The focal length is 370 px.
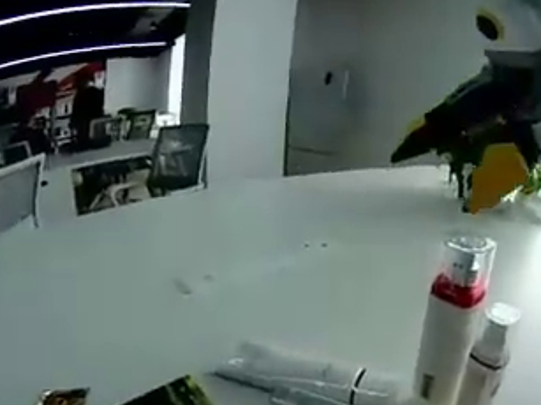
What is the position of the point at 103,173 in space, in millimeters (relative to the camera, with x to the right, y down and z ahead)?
(-1596, -338, 3271)

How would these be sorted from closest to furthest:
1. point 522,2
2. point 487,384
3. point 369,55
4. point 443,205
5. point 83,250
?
point 522,2 < point 487,384 < point 83,250 < point 443,205 < point 369,55

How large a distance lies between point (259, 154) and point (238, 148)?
20.7cm

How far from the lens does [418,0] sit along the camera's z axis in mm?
2703

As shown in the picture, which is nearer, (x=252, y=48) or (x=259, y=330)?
(x=259, y=330)

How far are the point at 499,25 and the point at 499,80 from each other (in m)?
0.065

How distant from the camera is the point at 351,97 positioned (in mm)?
3395

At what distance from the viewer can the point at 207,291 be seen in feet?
1.725

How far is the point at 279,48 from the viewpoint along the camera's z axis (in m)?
3.039

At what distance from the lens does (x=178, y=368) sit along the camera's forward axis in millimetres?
363

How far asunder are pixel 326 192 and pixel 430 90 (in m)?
2.127

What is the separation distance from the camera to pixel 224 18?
8.988 feet

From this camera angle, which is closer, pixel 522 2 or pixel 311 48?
pixel 522 2

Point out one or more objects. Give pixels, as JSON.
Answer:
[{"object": "potted plant", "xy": [538, 180]}]

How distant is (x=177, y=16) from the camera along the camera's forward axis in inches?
223.73

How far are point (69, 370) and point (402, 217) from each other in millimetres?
764

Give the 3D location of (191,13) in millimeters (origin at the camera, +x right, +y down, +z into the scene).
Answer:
(-838, -1751, 3095)

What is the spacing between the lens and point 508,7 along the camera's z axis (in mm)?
195
